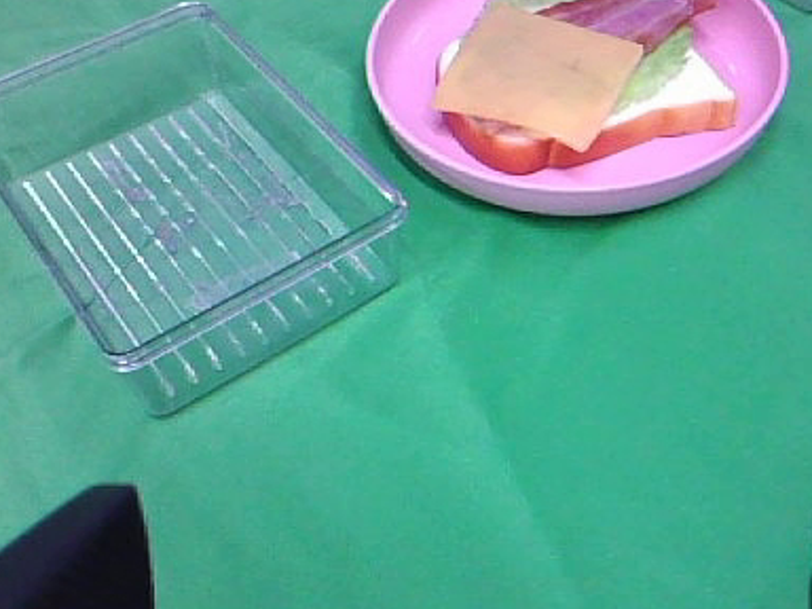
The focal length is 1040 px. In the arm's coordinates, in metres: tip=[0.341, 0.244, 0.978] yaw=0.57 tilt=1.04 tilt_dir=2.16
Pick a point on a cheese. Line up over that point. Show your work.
Cheese: pixel (531, 70)
Where the gripper would land: below the image
Gap right in the image ≈ 0.026 m
Gap up in the image ≈ 0.356 m
Image right, in the arm's axes = (cos(yaw), sin(yaw)) = (cos(0.57), sin(0.57)) = (0.842, 0.540)
Image up, in the arm's axes = (-sin(yaw), cos(yaw)) = (-0.540, 0.842)
Move = gap right × image right + gap up × image up = 0.026 × (0.842, 0.540) + 0.356 × (-0.540, 0.842) = (-0.170, 0.314) m
Goal = tip + move = (0.341, 0.244) + (-0.170, 0.314) = (0.171, 0.558) m
Distance to move = √((-0.170)² + 0.314²) = 0.357 m
Lined up already (within 0.02 m)? 0.357 ≥ 0.02, so no
